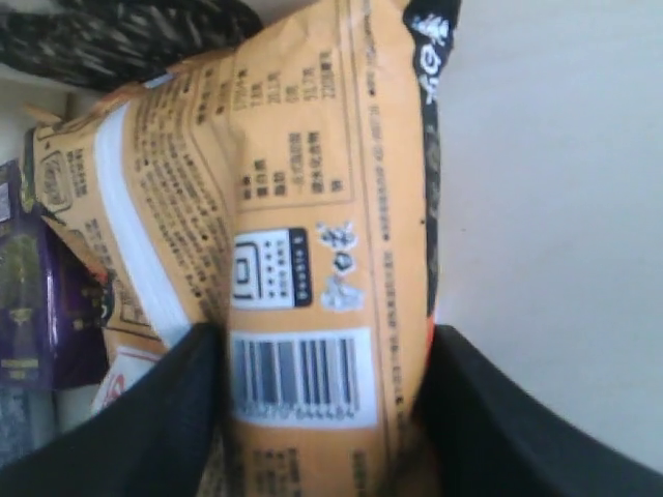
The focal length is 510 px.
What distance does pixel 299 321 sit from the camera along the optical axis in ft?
0.28

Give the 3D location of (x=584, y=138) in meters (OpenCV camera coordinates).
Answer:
(0.054, -0.019, 0.108)

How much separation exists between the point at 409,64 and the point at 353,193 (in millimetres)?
24

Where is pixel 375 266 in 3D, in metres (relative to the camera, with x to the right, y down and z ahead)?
(0.008, 0.007, 0.086)

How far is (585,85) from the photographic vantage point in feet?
0.36

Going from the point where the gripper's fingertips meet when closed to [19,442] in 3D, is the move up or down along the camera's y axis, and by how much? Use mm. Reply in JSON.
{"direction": "down", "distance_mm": 57}

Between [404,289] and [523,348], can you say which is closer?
[404,289]

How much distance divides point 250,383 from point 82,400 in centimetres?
14.2

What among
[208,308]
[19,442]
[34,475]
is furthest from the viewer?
[19,442]

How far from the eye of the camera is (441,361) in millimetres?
104

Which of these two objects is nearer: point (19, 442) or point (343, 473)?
point (343, 473)

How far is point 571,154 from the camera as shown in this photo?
0.11 metres

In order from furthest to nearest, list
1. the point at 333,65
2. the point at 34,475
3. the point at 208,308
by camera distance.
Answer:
the point at 208,308 > the point at 333,65 > the point at 34,475

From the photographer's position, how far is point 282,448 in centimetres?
8.7

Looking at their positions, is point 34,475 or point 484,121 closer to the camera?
point 34,475

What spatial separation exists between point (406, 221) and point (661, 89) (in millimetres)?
60

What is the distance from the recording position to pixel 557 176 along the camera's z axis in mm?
111

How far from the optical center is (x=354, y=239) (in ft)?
0.28

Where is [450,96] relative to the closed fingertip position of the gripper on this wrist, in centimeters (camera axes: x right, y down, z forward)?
(2.9, -6.3, 0.3)

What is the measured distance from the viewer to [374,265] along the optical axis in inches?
3.37

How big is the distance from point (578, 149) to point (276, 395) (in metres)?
0.08

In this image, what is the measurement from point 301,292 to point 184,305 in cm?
3.7

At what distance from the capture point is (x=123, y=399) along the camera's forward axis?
84 millimetres

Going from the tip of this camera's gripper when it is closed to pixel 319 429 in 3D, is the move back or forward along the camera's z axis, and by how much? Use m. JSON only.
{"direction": "back", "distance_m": 0.034}

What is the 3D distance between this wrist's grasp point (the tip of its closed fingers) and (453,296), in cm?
3.4

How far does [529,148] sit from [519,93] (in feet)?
0.04

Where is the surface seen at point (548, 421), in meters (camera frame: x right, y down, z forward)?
(0.033, 0.030, 0.079)
